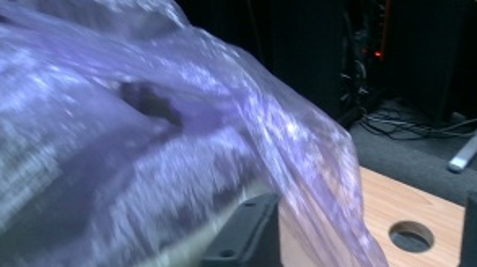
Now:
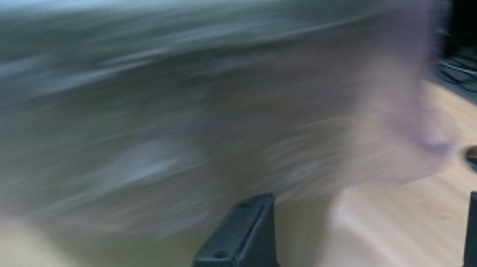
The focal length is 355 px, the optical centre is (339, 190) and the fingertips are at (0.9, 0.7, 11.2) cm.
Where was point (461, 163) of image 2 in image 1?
[391, 242]
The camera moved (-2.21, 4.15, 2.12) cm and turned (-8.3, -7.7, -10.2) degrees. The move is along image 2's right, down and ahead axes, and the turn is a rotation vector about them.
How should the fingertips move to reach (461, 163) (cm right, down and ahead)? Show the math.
Same point in image 1: (391, 242)
Lens distortion: small
Without the rotation = (391, 242) rotated by (8.3, 7.7, 10.2) degrees = (434, 204)
Shift in y = 204 − 163 = 41 px
Pixels from centre = 204 − 190 = 14 px
Depth = (focal length × move down − pixels from centre × move ahead) ÷ shift = (355 × 4.15 − 14 × 2.12) ÷ 41 = (1473.25 − 29.68) ÷ 41 = 1443.57 ÷ 41 = 35.2 cm
Right of the camera = (x − centre x) × depth ÷ focal length = (461 − 339) × 35.2 ÷ 355 = 12.1 cm
Down from the camera = (y − centre y) × depth ÷ focal length = (163 − 190) × 35.2 ÷ 355 = -2.7 cm
From the fingertips = (right, down, depth) − fingertips = (12.1, -2.7, 35.2) − (0.9, 0.7, 11.2) = (11.2, -3.4, 24.0) cm
If I closed now, would that point be between the fingertips? no
